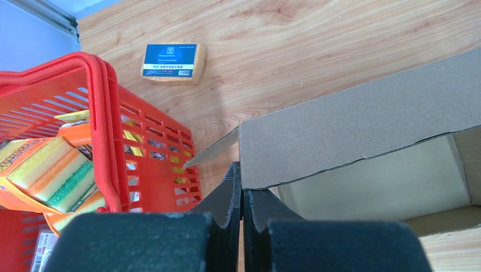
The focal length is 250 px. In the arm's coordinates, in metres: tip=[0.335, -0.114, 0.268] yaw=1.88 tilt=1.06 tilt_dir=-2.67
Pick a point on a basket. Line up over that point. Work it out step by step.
Basket: at (144, 182)
Spot straight below the gripper: (286, 172)
Gap right in the image: about -0.129 m
Gap up in the image: about -0.015 m
Image right, in the arm's axes = (cos(yaw), sin(yaw)) = (cos(1.88), sin(1.88)) = (-0.304, 0.953)
Image up, in the arm's axes = (-sin(yaw), cos(yaw)) = (-0.953, -0.304)
Move = gap right * image right + gap up * image up = -0.129 * (-0.304, 0.953) + (-0.015) * (-0.953, -0.304) = (0.054, -0.118) m
New position = tip + move = (0.335, -0.114) + (0.054, -0.118) = (0.389, -0.232) m
Distance to move = sqrt(0.054^2 + (-0.118)^2) = 0.130 m
Lined up to begin with (within 0.02 m)? 0.130 >= 0.02, so no
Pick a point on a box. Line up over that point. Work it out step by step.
Box: at (333, 141)
Spot straight below the gripper: (286, 172)
Gap right in the image: about 0.050 m
Gap up in the image: about 0.010 m
Image right, in the arm's axes = (cos(yaw), sin(yaw)) = (cos(1.88), sin(1.88)) = (-0.304, 0.953)
Image up, in the arm's axes = (-sin(yaw), cos(yaw)) = (-0.953, -0.304)
Move = gap right * image right + gap up * image up = 0.050 * (-0.304, 0.953) + 0.010 * (-0.953, -0.304) = (-0.025, 0.045) m
New position = tip + move = (0.335, -0.114) + (-0.025, 0.045) = (0.310, -0.069) m
Distance to move = sqrt((-0.025)^2 + 0.045^2) = 0.051 m
Lined up to begin with (within 0.02 m)? 0.051 >= 0.02, so no
